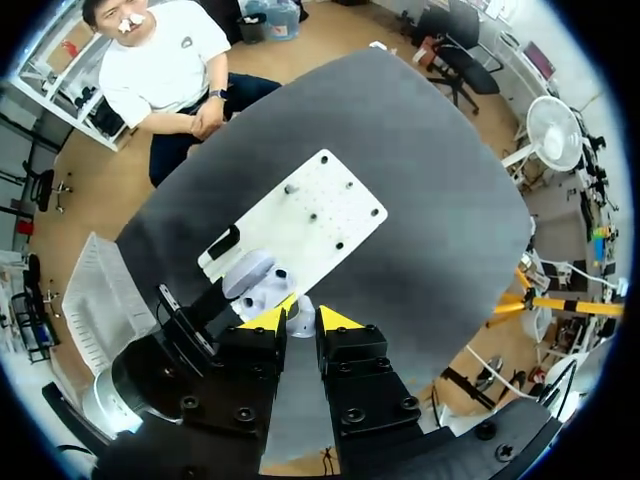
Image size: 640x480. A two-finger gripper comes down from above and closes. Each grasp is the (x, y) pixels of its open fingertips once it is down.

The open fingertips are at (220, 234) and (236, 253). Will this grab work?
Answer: Yes

